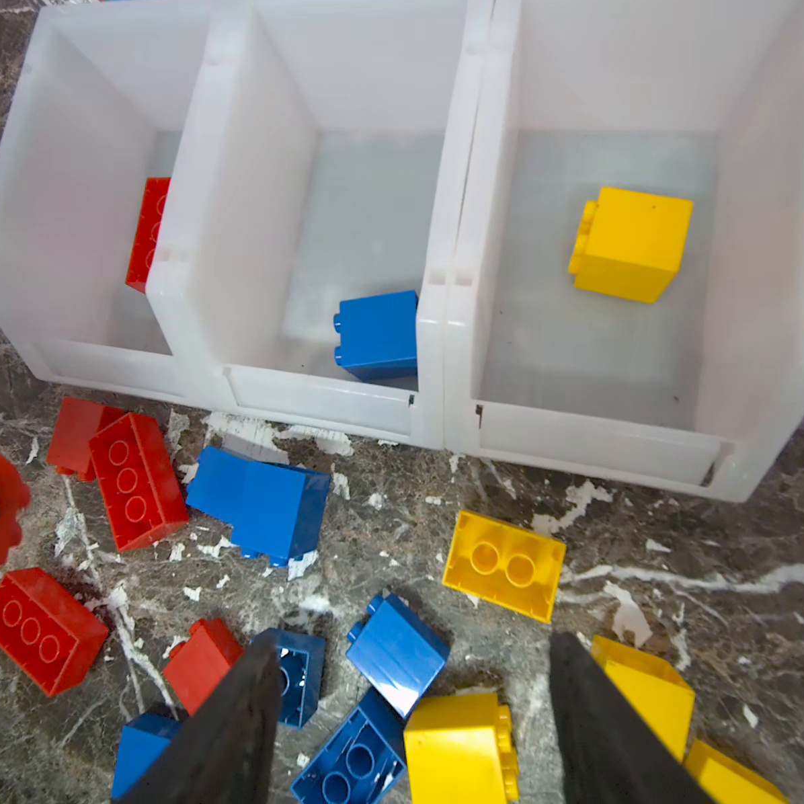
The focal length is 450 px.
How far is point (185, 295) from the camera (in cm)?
18.8
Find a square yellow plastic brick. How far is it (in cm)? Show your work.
Location: (462, 757)
Edges: (406, 754), (513, 747)
Apparent size = sqrt((513 - 406)^2 + (754 - 747)^2) = 107 px
Actual size ≈ 4.4 cm
Depth = focal length * actual size / apparent size = 450 * 4.4 / 107 = 18.5 cm
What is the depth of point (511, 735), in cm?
19.3
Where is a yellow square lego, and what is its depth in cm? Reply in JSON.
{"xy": [654, 688], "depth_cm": 17.2}
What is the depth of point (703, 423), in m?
0.20
